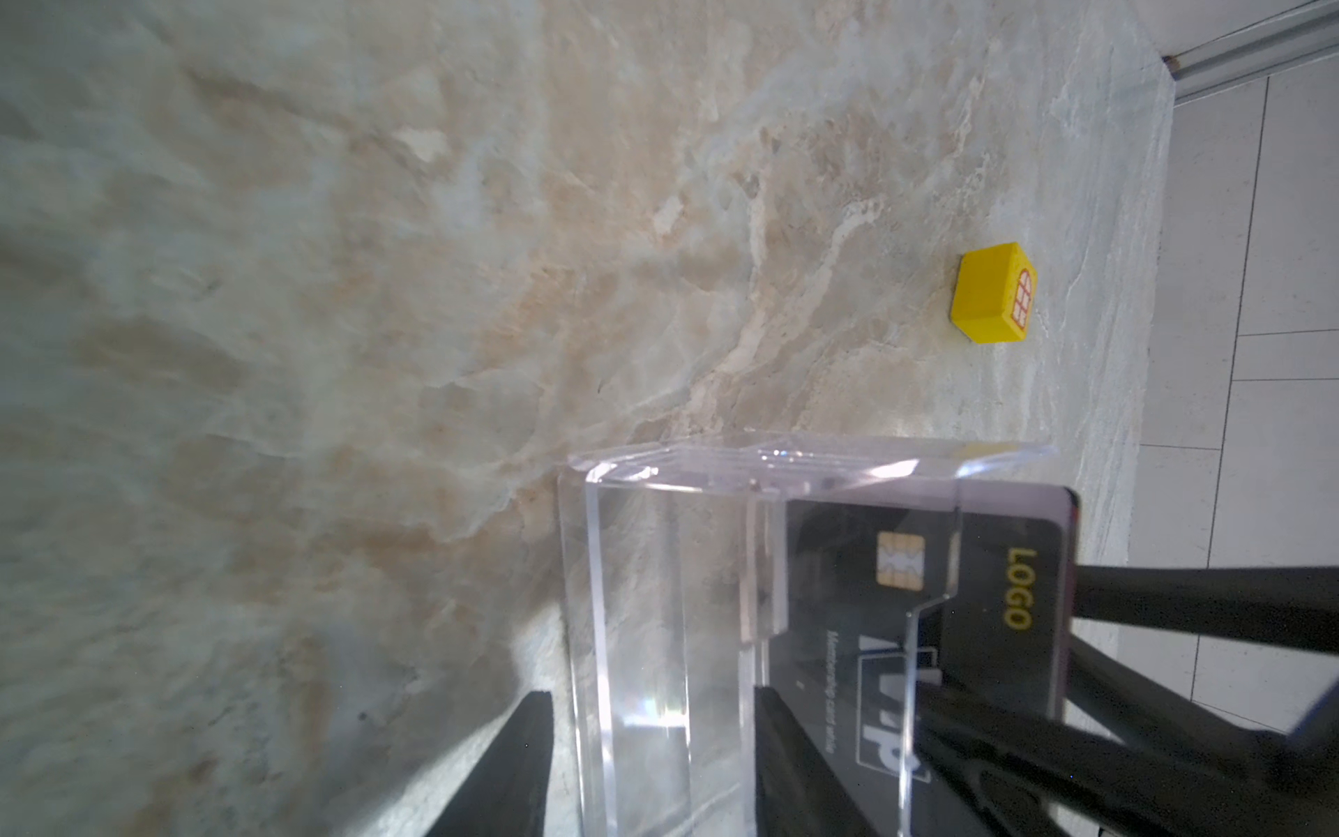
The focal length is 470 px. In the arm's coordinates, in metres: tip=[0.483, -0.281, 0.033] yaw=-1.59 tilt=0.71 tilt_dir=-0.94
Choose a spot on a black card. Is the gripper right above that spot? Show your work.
Black card: at (1015, 616)
Where the gripper would land: (594, 667)
Offset right in the picture ~ 0.059 m
Offset up in the picture ~ 0.019 m
Picture right, in the arm's axes = (cos(yaw), sin(yaw)) = (cos(-1.59), sin(-1.59)) = (-0.019, -1.000)
Picture up, in the arm's axes = (-sin(yaw), cos(yaw)) = (1.000, -0.019)
Move = offset right * picture right + offset up * picture up = 0.059 * (-0.019, -1.000) + 0.019 * (1.000, -0.019) = (0.018, -0.059) m
New position = tip + move = (0.483, -0.281) + (0.018, -0.059) = (0.501, -0.340) m
Distance to move = sqrt(0.018**2 + (-0.059)**2) = 0.062 m
Lined up (within 0.02 m)? 0.062 >= 0.02, so no
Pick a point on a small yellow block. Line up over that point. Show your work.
Small yellow block: at (992, 300)
Where the gripper would land: (594, 667)
Offset right in the picture ~ 0.185 m
Offset up in the picture ~ 0.101 m
Picture right, in the arm's axes = (cos(yaw), sin(yaw)) = (cos(-1.59), sin(-1.59)) = (-0.019, -1.000)
Picture up, in the arm's axes = (-sin(yaw), cos(yaw)) = (1.000, -0.019)
Move = offset right * picture right + offset up * picture up = 0.185 * (-0.019, -1.000) + 0.101 * (1.000, -0.019) = (0.097, -0.187) m
New position = tip + move = (0.483, -0.281) + (0.097, -0.187) = (0.580, -0.468) m
Distance to move = sqrt(0.097**2 + (-0.187)**2) = 0.211 m
Already lined up (within 0.02 m)? 0.211 >= 0.02, so no
